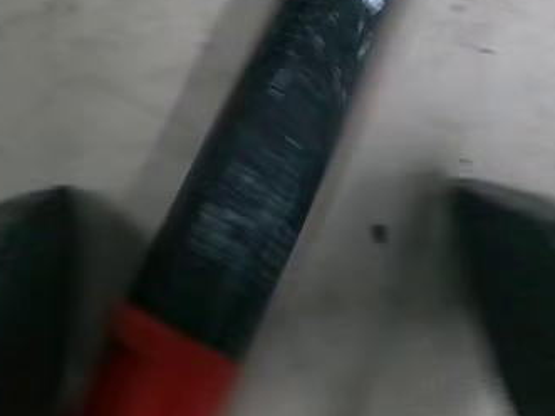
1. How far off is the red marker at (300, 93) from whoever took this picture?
Roughly 0.096 m
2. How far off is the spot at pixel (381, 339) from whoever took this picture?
Roughly 0.098 m
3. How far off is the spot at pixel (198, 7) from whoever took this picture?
Roughly 0.112 m
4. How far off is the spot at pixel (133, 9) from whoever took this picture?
Roughly 0.111 m
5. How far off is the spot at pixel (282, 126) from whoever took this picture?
Roughly 0.095 m
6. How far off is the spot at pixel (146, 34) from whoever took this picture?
Roughly 0.110 m
